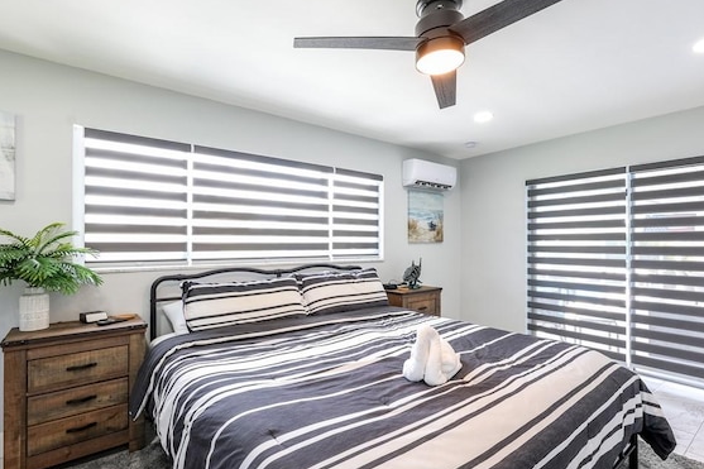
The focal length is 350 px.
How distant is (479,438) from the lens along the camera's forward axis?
121cm

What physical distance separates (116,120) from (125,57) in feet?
1.58

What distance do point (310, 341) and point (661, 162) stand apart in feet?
12.0

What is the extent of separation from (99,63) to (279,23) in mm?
1369

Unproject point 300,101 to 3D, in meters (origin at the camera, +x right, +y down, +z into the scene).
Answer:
(-0.45, -1.14, 2.98)

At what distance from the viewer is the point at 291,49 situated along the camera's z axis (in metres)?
2.18

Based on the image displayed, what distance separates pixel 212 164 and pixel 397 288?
2.21 metres

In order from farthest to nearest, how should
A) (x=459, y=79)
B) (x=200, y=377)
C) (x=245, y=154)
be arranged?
(x=245, y=154) > (x=459, y=79) > (x=200, y=377)

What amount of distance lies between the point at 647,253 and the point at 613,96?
159 centimetres

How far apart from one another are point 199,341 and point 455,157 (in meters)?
4.10

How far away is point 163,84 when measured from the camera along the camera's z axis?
2.63 metres

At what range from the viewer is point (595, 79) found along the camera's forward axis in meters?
2.62

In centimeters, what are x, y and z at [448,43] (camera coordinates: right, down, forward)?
(44, -89, 163)

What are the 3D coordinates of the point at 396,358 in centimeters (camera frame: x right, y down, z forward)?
(24, 68, 197)

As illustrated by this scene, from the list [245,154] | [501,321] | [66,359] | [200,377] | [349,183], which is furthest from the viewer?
[501,321]

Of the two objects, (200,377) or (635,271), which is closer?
(200,377)

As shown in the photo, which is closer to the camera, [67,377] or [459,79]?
[67,377]

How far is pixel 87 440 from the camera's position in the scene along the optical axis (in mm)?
2051

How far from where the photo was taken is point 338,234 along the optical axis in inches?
150

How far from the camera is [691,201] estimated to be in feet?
10.7

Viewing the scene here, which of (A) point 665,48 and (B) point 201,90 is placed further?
(B) point 201,90

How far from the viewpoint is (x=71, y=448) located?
2003 millimetres

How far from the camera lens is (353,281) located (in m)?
3.26
